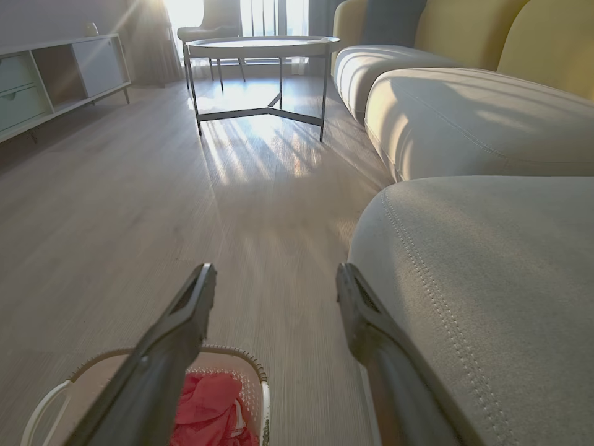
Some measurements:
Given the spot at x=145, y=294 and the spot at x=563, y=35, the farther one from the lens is the spot at x=563, y=35.
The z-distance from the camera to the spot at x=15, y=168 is 1.43 m.
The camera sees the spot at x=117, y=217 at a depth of 1.04 m.
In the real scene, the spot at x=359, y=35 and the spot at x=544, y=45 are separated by 1.86 m, point to point.
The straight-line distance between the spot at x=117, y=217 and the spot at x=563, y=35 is 1.82 m.
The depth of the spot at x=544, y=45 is 1.30 m.
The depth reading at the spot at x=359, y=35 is 2.81 m.
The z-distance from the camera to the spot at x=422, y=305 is 0.32 m.
